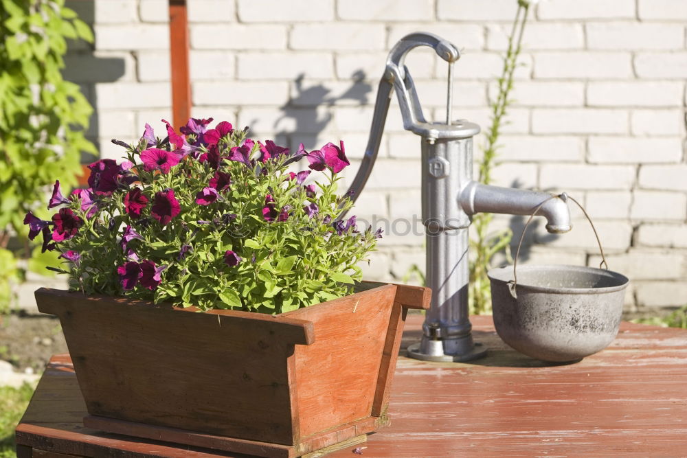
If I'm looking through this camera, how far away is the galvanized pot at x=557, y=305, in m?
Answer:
around 2.346 m
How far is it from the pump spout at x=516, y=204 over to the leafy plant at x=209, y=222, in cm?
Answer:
around 69.5 cm
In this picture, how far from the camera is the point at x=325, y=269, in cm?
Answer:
around 208.9 cm
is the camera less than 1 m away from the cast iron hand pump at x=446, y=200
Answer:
no
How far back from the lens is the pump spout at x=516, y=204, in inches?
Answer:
around 95.8 in
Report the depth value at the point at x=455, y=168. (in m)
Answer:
around 2.454 m
